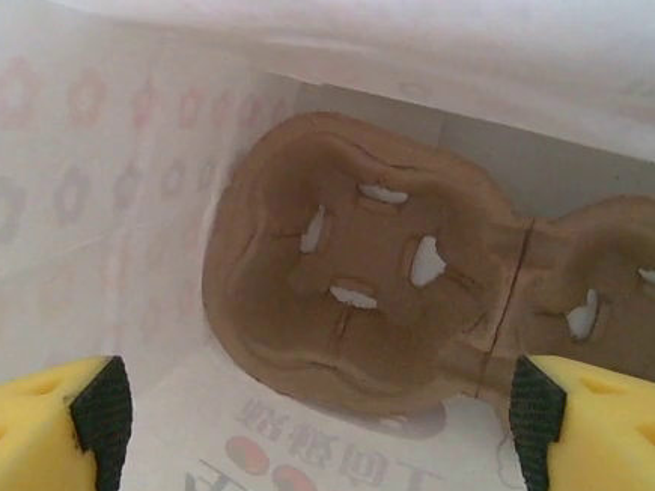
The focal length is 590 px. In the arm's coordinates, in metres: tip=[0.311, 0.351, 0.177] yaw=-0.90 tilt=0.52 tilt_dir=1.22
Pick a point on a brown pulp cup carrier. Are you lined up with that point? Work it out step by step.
Brown pulp cup carrier: pixel (363, 264)
Going straight down, the gripper lands at: (429, 243)
Error right in the picture ≈ -0.028 m
Error up in the picture ≈ -0.010 m
Picture right, in the arm's axes = (cos(yaw), sin(yaw)) = (cos(-0.90), sin(-0.90)) = (0.622, -0.783)
Picture up, in the arm's axes = (-sin(yaw), cos(yaw)) = (0.783, 0.622)
Move = error right · picture right + error up · picture up = -0.028 · (0.622, -0.783) + (-0.010) · (0.783, 0.622) = (-0.025, 0.016) m
Goal = tip + move = (0.311, 0.351) + (-0.025, 0.016) = (0.286, 0.367) m
Distance to move = √((-0.025)² + 0.016²) = 0.030 m
Lined up (within 0.02 m)? 0.030 ≥ 0.02, so no
